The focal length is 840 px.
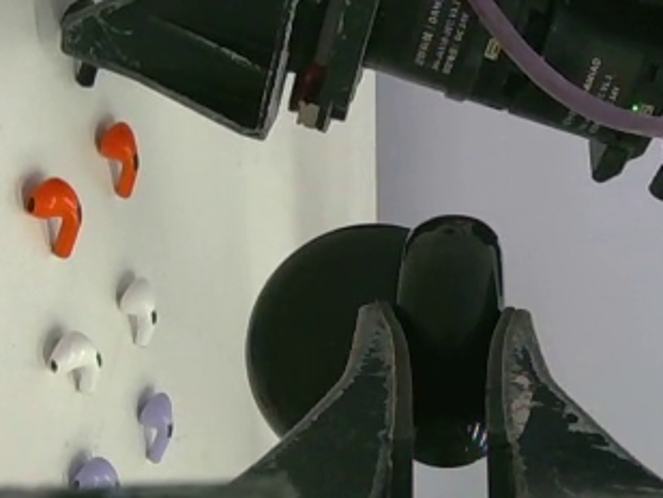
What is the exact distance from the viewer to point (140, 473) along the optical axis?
1.310 feet

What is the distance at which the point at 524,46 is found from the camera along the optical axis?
0.858 ft

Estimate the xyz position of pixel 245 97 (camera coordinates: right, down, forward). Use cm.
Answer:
(-2.8, -5.1, 29.0)

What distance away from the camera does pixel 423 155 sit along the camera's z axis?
0.82 metres

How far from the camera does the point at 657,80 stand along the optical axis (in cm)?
26.7

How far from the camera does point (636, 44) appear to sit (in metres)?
0.26

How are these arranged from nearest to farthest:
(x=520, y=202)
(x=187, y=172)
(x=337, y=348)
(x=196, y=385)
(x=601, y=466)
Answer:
1. (x=601, y=466)
2. (x=337, y=348)
3. (x=187, y=172)
4. (x=196, y=385)
5. (x=520, y=202)

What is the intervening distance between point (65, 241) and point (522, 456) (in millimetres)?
269

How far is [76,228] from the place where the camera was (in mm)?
322

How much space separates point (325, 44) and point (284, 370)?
0.492 ft

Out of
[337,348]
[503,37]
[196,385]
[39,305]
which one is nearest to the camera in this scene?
[337,348]

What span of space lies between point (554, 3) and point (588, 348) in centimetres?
60.8

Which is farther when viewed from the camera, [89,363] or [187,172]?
[187,172]

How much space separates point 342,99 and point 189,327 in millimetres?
192

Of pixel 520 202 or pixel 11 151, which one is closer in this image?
pixel 11 151

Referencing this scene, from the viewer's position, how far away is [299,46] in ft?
0.92

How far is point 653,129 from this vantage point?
0.866 feet

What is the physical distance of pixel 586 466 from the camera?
0.248 ft

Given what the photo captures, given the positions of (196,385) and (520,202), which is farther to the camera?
(520,202)

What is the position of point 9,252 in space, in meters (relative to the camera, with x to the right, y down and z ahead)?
(-0.108, 0.001, 0.304)

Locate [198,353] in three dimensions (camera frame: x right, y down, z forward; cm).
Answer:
(-6.6, 5.3, 44.7)

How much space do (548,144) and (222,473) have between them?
45.2 centimetres

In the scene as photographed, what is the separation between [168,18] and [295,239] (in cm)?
30.3
